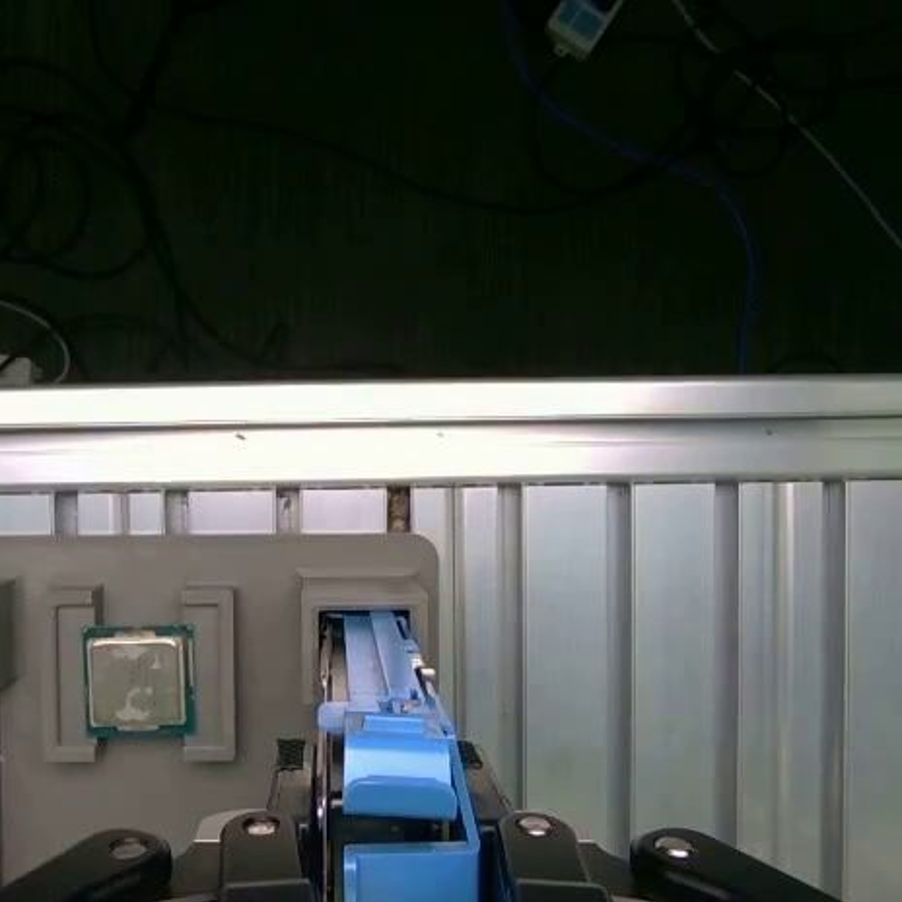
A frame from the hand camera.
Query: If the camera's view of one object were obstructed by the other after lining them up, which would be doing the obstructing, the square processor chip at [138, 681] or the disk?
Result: the disk
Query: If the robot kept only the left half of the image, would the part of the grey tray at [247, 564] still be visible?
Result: yes
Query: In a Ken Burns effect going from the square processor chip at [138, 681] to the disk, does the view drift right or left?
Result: right
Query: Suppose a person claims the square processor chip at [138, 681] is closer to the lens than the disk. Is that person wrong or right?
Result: wrong
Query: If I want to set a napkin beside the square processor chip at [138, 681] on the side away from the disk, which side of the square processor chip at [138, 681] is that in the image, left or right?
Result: left
